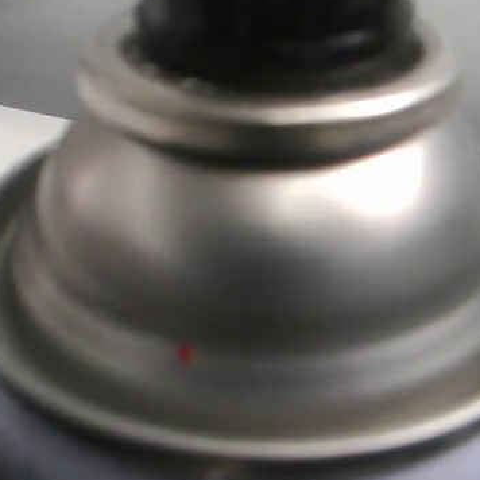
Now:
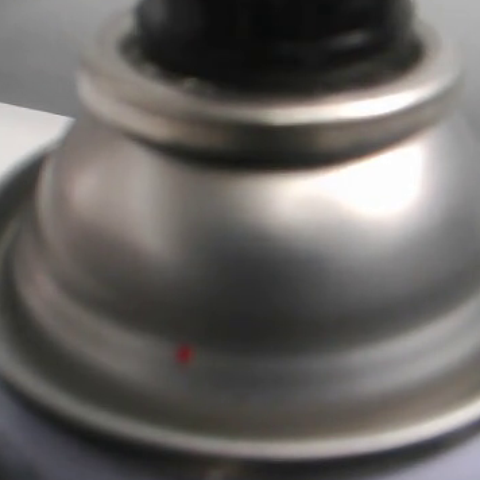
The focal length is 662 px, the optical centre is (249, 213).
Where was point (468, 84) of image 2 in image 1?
[468, 87]
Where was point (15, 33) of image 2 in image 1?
[15, 35]
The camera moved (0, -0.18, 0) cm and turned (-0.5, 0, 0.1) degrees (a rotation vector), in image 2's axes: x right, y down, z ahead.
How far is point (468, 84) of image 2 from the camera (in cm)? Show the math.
Match in image 1: (468, 87)
Lens distortion: small
Corrected for the turn = (468, 87) rotated by (0.5, 0, -0.1) degrees = (468, 81)
Parallax in y = 81 − 84 = -3 px, too small to triangulate
Estimated depth ≈ 39.9 cm
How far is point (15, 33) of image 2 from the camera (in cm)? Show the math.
Match in image 1: (15, 35)
Lens distortion: small
Corrected for the turn = (15, 35) rotated by (0.5, 0, -0.1) degrees = (14, 29)
Parallax in y = 29 − 33 = -4 px, too small to triangulate
Estimated depth ≈ 50.9 cm
